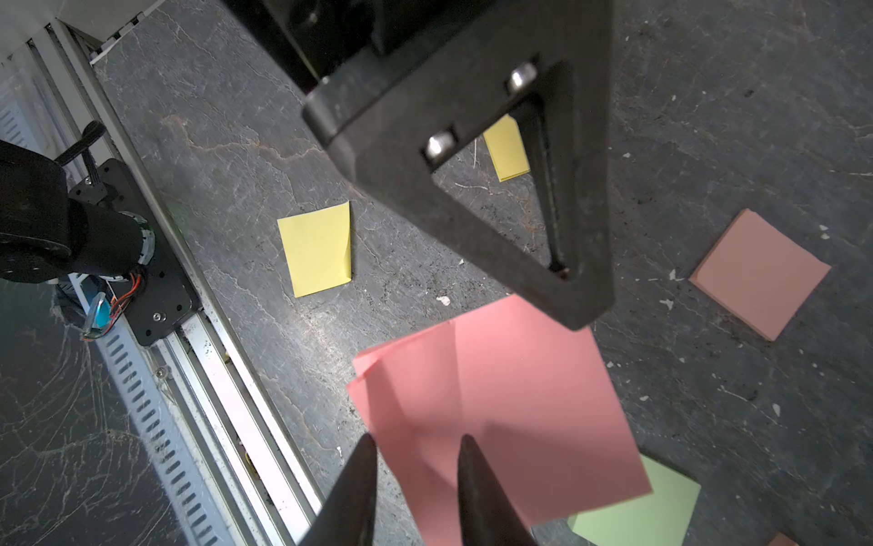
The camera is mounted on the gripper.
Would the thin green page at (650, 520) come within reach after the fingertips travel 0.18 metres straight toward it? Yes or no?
No.

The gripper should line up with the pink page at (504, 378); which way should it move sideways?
Right.

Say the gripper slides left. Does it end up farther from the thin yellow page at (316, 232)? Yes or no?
No.

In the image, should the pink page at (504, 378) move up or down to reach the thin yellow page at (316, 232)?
Up.

